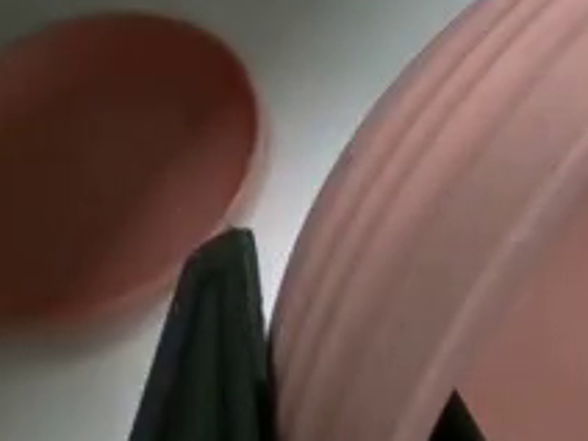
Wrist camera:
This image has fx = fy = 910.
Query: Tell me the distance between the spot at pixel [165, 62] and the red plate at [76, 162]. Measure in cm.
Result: 6.0 centimeters
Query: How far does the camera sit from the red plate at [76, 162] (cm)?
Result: 39.9 centimeters
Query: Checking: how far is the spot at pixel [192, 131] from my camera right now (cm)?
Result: 39.7 centimeters
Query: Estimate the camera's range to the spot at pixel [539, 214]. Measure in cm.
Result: 6.9 centimeters
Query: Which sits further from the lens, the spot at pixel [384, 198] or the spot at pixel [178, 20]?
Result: the spot at pixel [178, 20]
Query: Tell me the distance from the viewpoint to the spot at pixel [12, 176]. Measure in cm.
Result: 40.0 centimeters
